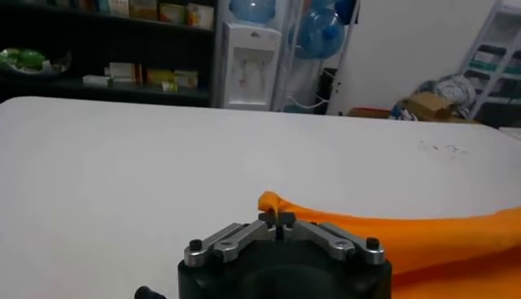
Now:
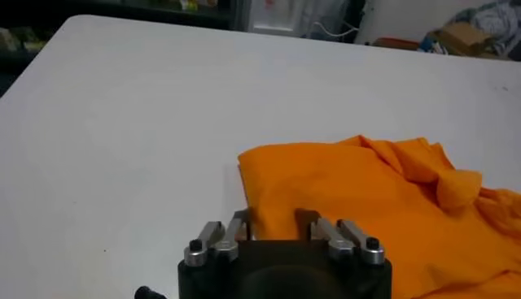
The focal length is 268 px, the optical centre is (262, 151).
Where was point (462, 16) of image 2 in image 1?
[425, 87]
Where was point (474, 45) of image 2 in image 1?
[440, 111]
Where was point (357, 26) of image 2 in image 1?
[328, 98]
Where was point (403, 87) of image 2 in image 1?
[326, 149]
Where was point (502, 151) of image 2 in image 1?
[416, 207]
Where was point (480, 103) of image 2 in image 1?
[405, 161]
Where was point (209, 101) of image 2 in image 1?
[111, 168]
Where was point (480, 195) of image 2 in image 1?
hidden
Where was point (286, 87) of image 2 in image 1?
[200, 153]
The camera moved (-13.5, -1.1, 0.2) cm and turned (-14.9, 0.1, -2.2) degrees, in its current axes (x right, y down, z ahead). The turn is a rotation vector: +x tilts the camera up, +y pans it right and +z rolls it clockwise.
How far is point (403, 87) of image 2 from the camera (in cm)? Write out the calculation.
Match in image 1: (326, 149)
Lens distortion: small
With the camera's turn undone = (326, 149) rotated by (14.9, -0.1, 2.2) degrees = (329, 80)
Shift in x = 329 - 403 = -74 px
Pixels from centre = 329 - 262 = 67 px
Depth = (focal length * move right - pixels from centre * move ahead) / shift = (268 * (-13.5) - 67 * 0.2) / (-74) = (-3618 - 13.4) / (-74) = -3631.4 / (-74) = 49.1 cm
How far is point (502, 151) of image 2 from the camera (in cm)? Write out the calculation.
Match in image 1: (416, 207)
Lens distortion: small
With the camera's turn undone = (416, 207) rotated by (14.9, -0.1, 2.2) degrees = (411, 142)
Shift in x = 411 - 502 = -91 px
Pixels from centre = 411 - 262 = 149 px
Depth = (focal length * move right - pixels from centre * move ahead) / shift = (268 * (-13.5) - 149 * 0.2) / (-91) = (-3618 - 29.8) / (-91) = -3647.8 / (-91) = 40.1 cm
